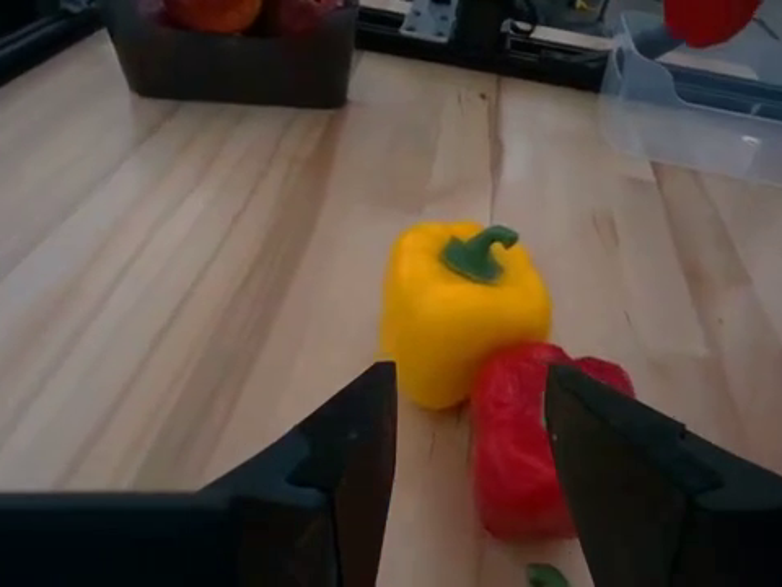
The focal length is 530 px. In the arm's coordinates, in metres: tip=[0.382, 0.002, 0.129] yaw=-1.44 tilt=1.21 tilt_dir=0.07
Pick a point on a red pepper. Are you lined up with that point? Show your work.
Red pepper: at (531, 441)
Spot straight below the gripper: below the picture
Error right in the picture ≈ 0.032 m
Error up in the picture ≈ 0.029 m
Picture right, in the arm's axes = (cos(yaw), sin(yaw)) = (cos(-1.44), sin(-1.44)) = (0.130, -0.991)
Picture up, in the arm's axes = (-sin(yaw), cos(yaw)) = (0.991, 0.130)
Move = error right × picture right + error up × picture up = 0.032 × (0.130, -0.991) + 0.029 × (0.991, 0.130) = (0.033, -0.028) m
Goal = tip + move = (0.382, 0.002) + (0.033, -0.028) = (0.415, -0.026) m
Length of the move = √(0.033² + (-0.028)²) = 0.043 m
Lined up (within 0.02 m)? 0.043 ≥ 0.02, so no
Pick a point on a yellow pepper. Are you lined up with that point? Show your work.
Yellow pepper: at (461, 310)
Spot straight below the gripper: below the picture
Error right in the picture ≈ 0.010 m
Error up in the picture ≈ 0.080 m
Picture right, in the arm's axes = (cos(yaw), sin(yaw)) = (cos(-1.44), sin(-1.44)) = (0.130, -0.991)
Picture up, in the arm's axes = (-sin(yaw), cos(yaw)) = (0.991, 0.130)
Move = error right × picture right + error up × picture up = 0.010 × (0.130, -0.991) + 0.080 × (0.991, 0.130) = (0.081, 0.000) m
Goal = tip + move = (0.382, 0.002) + (0.081, 0.000) = (0.463, 0.002) m
Length of the move = √(0.081² + 0.000²) = 0.081 m
Lined up (within 0.02 m)? 0.081 ≥ 0.02, so no
